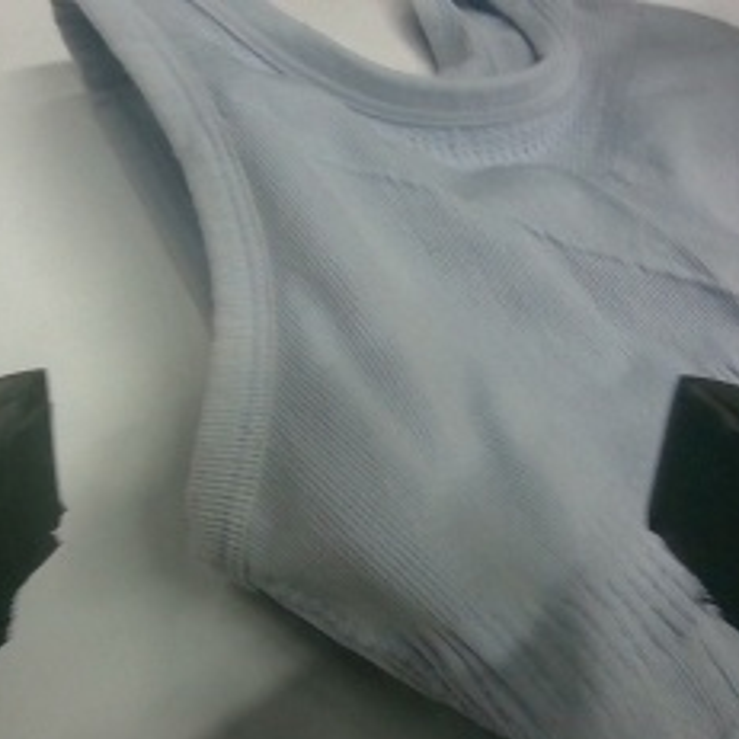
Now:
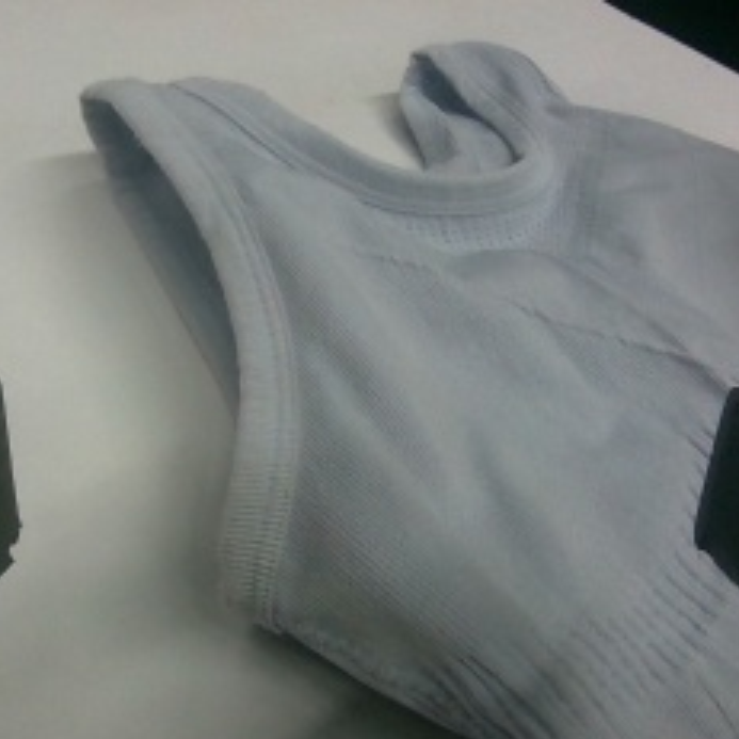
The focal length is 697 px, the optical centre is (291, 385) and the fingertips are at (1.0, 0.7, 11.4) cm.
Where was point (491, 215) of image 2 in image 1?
[504, 126]
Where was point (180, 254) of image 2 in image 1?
[163, 174]
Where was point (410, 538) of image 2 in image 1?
[389, 496]
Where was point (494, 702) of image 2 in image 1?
[471, 677]
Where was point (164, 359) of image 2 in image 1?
[145, 291]
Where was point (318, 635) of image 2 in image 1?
[292, 595]
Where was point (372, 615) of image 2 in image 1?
[346, 580]
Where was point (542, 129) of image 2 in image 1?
[568, 24]
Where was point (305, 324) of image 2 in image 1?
[286, 254]
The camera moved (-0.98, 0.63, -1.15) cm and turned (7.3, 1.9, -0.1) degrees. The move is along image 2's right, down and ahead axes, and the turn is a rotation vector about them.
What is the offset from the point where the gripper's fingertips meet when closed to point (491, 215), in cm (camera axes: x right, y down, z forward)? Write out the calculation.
Match in image 1: (504, 126)
Lens distortion: small
Without the rotation = (504, 126) rotated by (-7.3, -1.9, 0.1) degrees = (472, 225)
Disparity in x = 472 - 491 = -19 px
Pixels from centre = 472 - 291 = 181 px
Depth = (focal length · move right - pixels from centre · move ahead) / disparity = (697 · (-0.98) - 181 · (-1.15)) / (-19) = (-683.06 - (-208.15)) / (-19) = -474.91 / (-19) = 25.0 cm
Right of the camera = (x - centre x) · depth / focal length = (491 - 291) · 25.0 / 697 = 7.2 cm
Down from the camera = (y - centre y) · depth / focal length = (215 - 385) · 25.0 / 697 = -6.1 cm
From the fingertips = (right, down, depth) - fingertips = (7.2, -6.1, 25.0) - (1.0, 0.7, 11.4) = (6.2, -6.8, 13.6) cm
Would closing now pinch that exact spot? no
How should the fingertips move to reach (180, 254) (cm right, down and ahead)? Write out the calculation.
Match in image 1: (163, 174)
Lens distortion: small
Without the rotation = (163, 174) rotated by (-7.3, -1.9, 0.1) degrees = (143, 267)
Disparity in x = 143 - 180 = -37 px
Pixels from centre = 143 - 291 = -148 px
Depth = (focal length · move right - pixels from centre · move ahead) / disparity = (697 · (-0.98) - (-148) · (-1.15)) / (-37) = (-683.06 - 170.2) / (-37) = -853.26 / (-37) = 23.1 cm
Right of the camera = (x - centre x) · depth / focal length = (180 - 291) · 23.1 / 697 = -3.7 cm
Down from the camera = (y - centre y) · depth / focal length = (254 - 385) · 23.1 / 697 = -4.3 cm
From the fingertips = (right, down, depth) - fingertips = (-3.7, -4.3, 23.1) - (1.0, 0.7, 11.4) = (-4.7, -5.0, 11.7) cm
Would closing now pinch that exact spot? no
